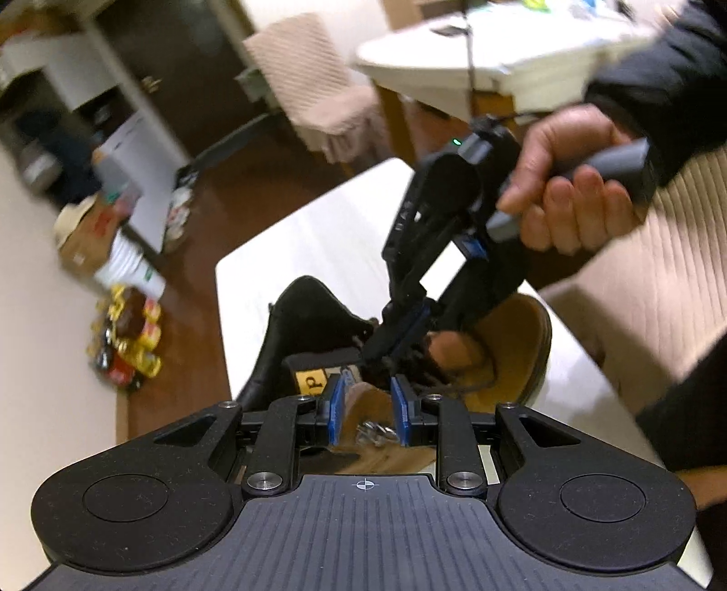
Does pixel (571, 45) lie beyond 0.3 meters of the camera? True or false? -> true
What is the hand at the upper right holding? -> It is holding a black hand-held gripper.
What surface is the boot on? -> The boot is on a flat white surface.
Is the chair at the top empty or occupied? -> Empty
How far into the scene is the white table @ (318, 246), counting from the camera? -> 0.5 meters
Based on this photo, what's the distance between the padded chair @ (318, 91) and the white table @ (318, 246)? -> 1.4 meters
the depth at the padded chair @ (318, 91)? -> 1.5 meters
